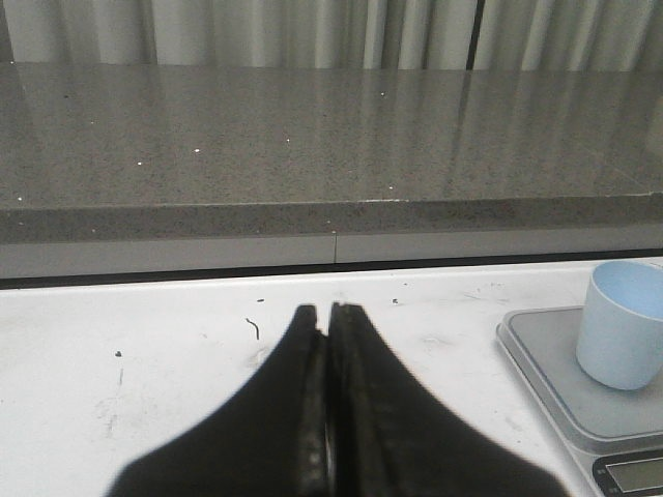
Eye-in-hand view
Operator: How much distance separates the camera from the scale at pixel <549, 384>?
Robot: 41.1 cm
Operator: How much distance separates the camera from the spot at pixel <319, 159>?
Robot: 65.3 cm
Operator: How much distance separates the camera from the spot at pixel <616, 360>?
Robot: 38.9 cm
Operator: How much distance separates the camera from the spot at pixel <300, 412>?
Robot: 7.5 cm
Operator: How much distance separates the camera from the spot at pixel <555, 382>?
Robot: 41.2 cm
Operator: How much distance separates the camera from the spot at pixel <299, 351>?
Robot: 9.8 cm
